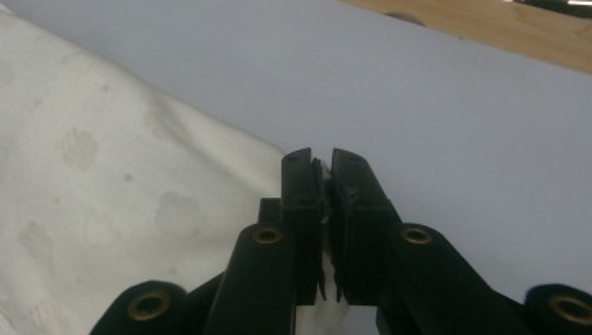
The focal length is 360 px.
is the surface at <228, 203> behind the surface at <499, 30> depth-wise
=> No.
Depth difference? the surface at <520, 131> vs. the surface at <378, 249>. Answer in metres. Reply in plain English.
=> Roughly 0.139 m.
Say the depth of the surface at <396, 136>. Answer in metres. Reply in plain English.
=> Around 0.216 m.
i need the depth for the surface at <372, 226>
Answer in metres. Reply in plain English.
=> 0.077 m or so.
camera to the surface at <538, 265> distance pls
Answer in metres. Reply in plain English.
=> Close to 0.174 m.
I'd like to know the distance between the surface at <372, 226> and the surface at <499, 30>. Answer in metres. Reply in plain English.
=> The distance is about 0.297 m.
